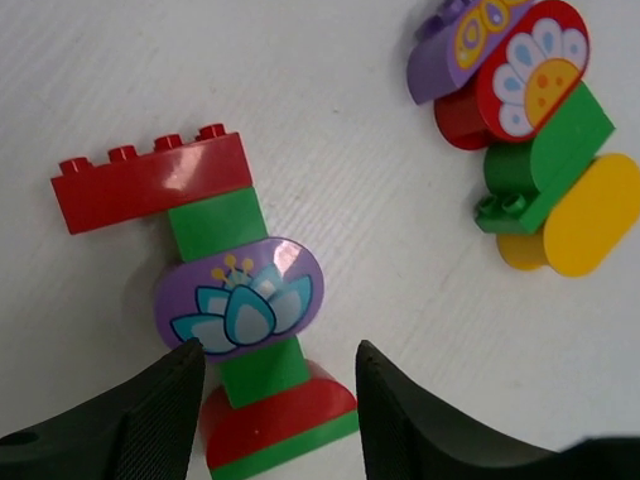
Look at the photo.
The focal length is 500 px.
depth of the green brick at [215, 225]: 7 inches.
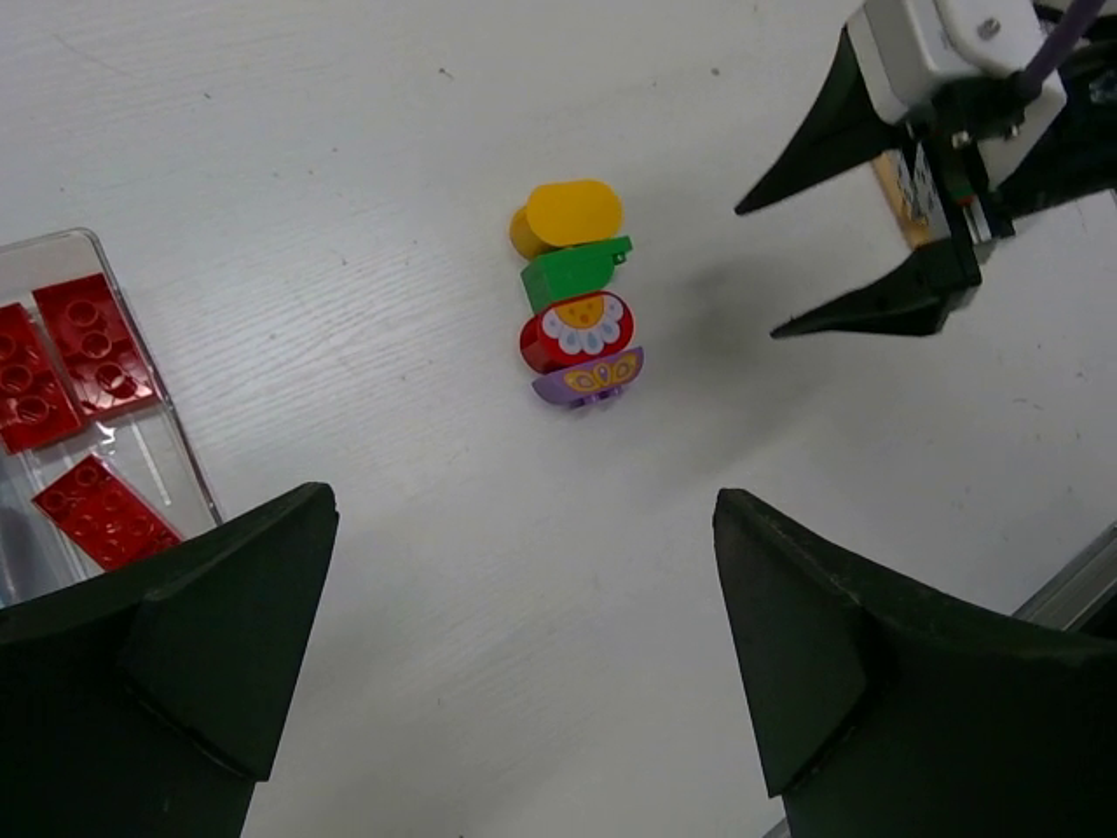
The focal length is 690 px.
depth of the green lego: 16 inches.
